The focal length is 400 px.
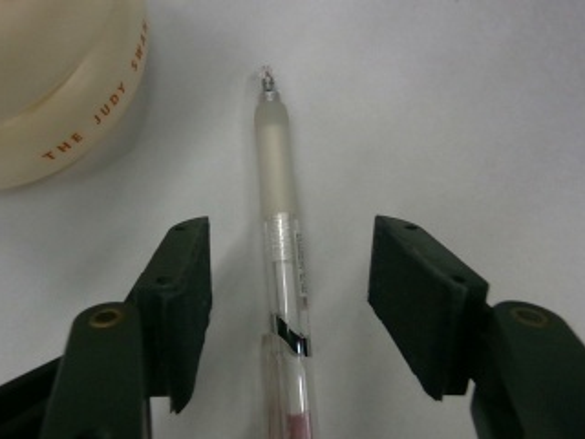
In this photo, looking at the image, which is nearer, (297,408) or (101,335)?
(101,335)

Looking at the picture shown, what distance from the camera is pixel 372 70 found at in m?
0.151

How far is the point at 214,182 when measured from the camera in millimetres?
133

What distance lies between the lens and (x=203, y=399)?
0.117 m

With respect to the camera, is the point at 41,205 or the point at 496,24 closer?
the point at 41,205

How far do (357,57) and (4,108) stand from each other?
0.118 metres

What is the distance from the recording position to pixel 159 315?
65mm

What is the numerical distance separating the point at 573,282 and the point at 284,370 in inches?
4.06

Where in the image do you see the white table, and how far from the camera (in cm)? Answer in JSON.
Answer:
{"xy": [510, 110], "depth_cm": 15.5}

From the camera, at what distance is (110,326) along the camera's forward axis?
0.060m

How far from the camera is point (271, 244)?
0.124 meters

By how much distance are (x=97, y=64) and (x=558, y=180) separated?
0.158m

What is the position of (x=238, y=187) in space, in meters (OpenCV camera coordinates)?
(-0.019, -0.011, 0.134)

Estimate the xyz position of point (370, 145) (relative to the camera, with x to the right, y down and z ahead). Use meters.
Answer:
(0.027, -0.026, 0.144)

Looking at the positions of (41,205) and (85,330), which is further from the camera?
(41,205)

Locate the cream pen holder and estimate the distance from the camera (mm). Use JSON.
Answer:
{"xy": [10, 90], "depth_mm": 79}

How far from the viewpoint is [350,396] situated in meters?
0.124

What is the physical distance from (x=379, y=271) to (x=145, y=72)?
4.24 inches

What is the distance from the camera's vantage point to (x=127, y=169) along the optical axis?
130 mm
